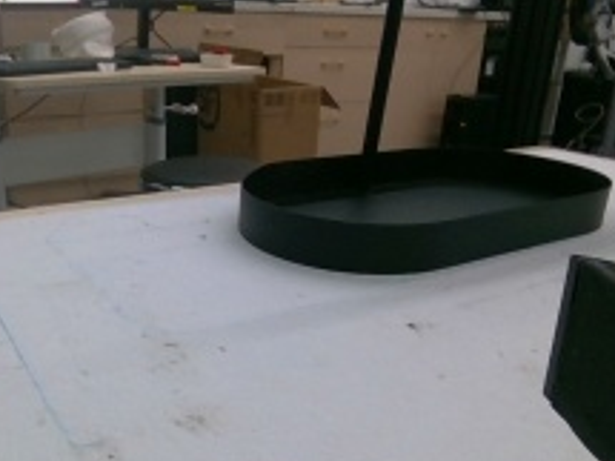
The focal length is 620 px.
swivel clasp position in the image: no swivel clasp visible
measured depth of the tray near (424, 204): 57 cm
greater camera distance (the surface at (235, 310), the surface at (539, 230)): the surface at (539, 230)
